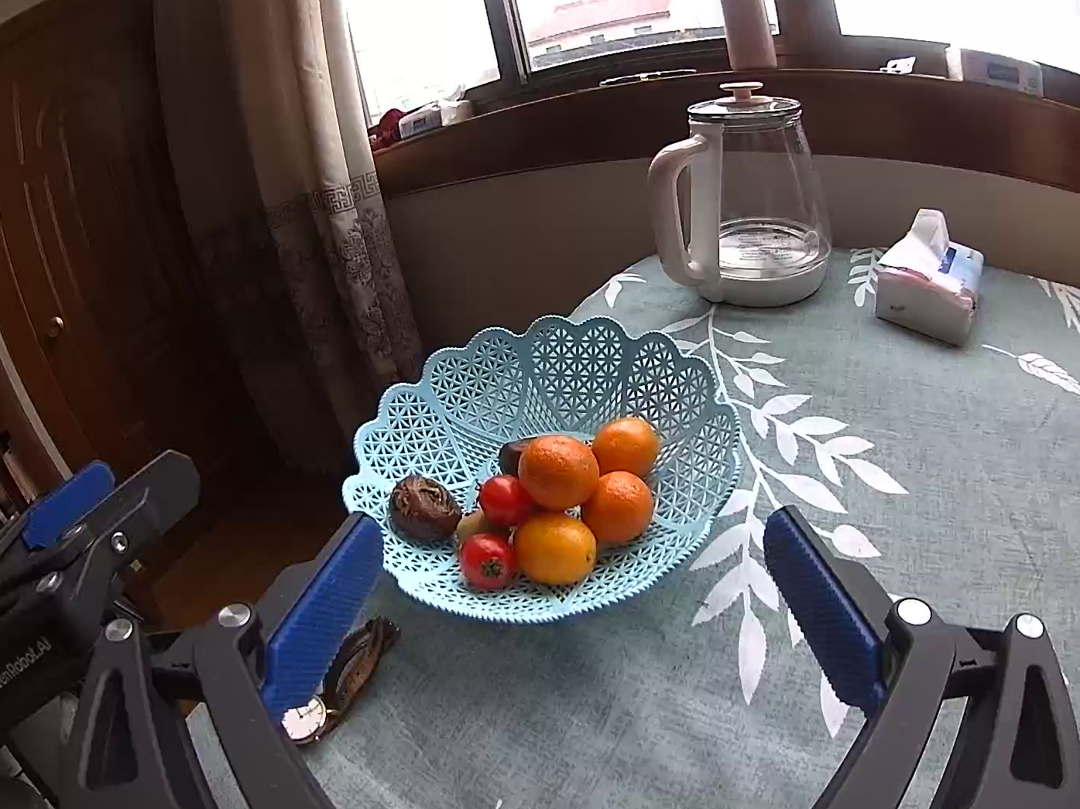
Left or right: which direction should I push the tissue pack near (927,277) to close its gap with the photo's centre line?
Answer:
left
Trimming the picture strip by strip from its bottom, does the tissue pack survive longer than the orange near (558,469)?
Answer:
yes
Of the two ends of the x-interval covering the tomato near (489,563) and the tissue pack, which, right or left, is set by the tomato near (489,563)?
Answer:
left
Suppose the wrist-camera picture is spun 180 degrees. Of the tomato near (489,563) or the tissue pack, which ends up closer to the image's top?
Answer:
the tomato
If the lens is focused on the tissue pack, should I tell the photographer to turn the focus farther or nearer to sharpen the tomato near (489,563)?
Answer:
nearer
